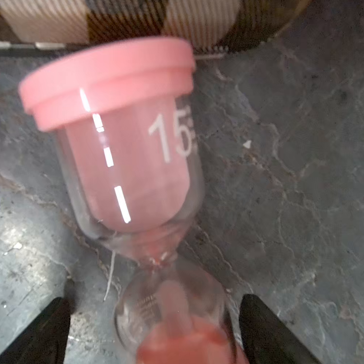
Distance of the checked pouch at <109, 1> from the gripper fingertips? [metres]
around 0.096 m

